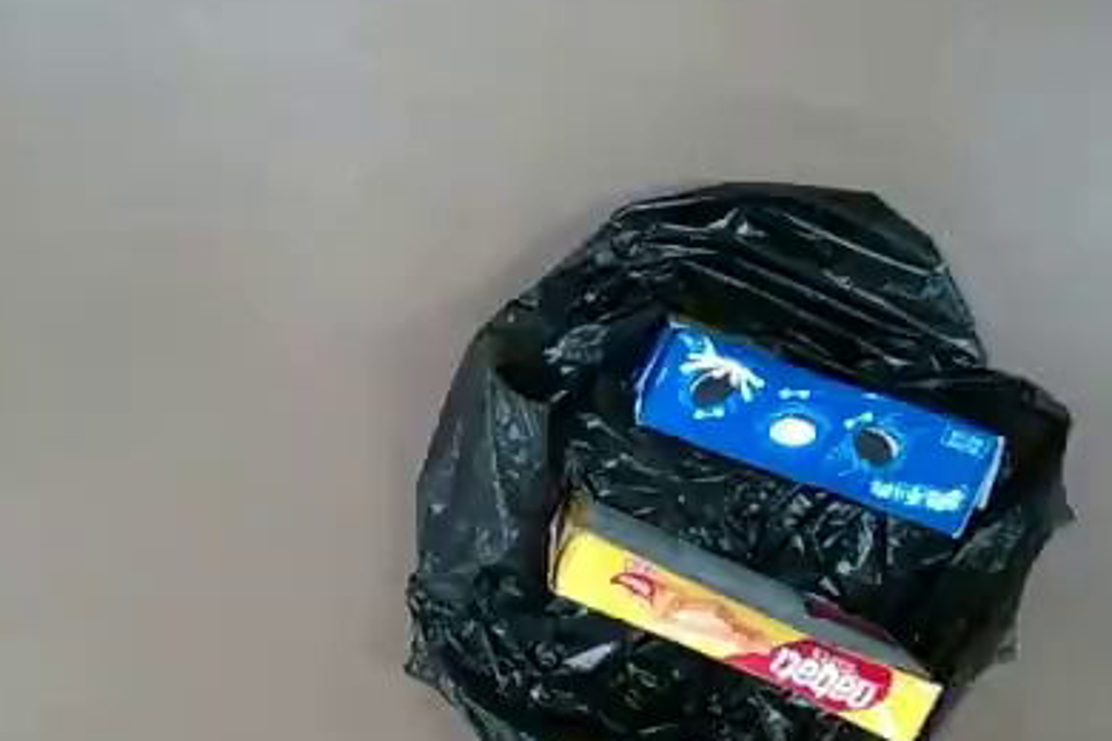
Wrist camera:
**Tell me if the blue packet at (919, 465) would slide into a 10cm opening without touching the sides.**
yes

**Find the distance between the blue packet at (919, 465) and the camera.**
54.1cm, roughly.

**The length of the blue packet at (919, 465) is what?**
I make the blue packet at (919, 465) about 18.2cm.

